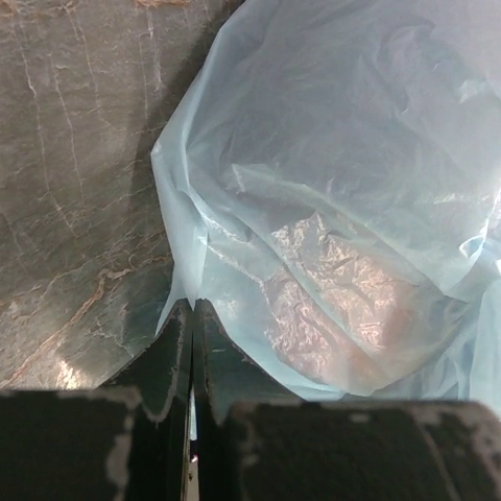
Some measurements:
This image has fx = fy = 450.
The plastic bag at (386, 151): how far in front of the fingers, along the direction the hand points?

1.7 in more.

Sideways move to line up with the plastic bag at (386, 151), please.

Around 2.6 in to the right.

